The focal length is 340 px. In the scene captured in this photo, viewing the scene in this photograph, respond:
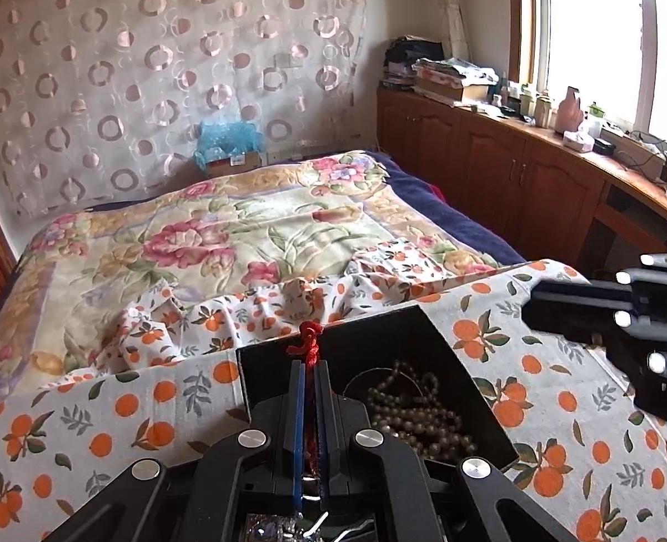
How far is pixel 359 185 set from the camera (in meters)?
1.22

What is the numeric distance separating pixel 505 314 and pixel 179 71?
186.3cm

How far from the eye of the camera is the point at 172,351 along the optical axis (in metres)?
0.53

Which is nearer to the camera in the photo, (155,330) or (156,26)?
(155,330)

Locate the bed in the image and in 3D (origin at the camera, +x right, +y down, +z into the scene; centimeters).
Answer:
(221, 235), at (-32.3, -10.4, 94.8)

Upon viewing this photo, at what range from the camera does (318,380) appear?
0.11m

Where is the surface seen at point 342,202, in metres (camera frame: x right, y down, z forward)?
(0.032, -0.224, 1.105)

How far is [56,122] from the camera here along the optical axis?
1.24 meters

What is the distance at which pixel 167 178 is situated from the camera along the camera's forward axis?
1.74m

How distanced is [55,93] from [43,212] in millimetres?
703

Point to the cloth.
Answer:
(132,408)

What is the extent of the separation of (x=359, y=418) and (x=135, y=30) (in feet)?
6.44

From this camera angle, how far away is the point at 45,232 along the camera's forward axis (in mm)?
905

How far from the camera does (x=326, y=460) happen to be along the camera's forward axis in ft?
0.24

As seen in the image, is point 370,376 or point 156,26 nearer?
point 370,376

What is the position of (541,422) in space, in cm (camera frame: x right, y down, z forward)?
(16.4, 11.4, 21.0)

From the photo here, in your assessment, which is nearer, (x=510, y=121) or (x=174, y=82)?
(x=510, y=121)

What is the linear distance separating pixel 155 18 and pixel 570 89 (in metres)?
2.00

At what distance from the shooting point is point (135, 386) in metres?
0.23
